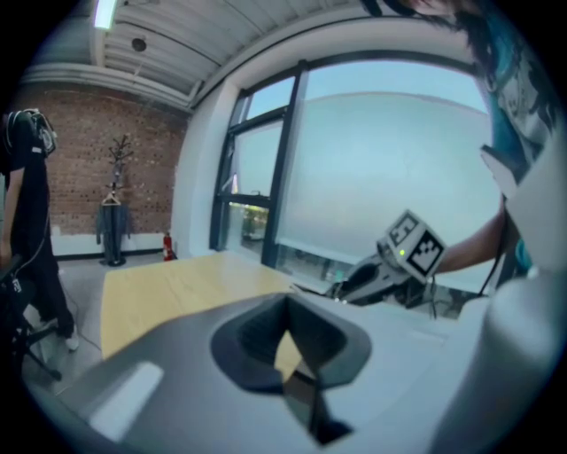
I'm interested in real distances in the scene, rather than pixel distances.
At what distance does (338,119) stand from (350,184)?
0.542 metres

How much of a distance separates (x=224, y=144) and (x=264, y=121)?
0.621 m

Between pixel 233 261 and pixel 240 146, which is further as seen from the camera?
pixel 240 146

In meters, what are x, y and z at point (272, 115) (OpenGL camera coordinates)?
(-0.114, 1.045, -1.044)

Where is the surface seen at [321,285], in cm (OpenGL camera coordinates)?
(30.5, -49.7, -104.0)

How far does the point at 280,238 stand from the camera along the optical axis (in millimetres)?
1074

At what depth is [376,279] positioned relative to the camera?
0.182 metres

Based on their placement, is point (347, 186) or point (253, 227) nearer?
point (347, 186)

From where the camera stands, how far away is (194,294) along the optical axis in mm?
338

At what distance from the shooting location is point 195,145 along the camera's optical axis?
1385 millimetres

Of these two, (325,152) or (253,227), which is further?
(253,227)

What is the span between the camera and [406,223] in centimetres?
15.8

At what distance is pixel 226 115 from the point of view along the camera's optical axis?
1.335 m

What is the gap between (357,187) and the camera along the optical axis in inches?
30.80

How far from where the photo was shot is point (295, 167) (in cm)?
102.3

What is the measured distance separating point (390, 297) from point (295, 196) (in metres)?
0.939

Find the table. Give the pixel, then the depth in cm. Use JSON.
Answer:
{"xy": [169, 284], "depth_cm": 34.5}

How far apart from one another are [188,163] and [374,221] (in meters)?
2.181
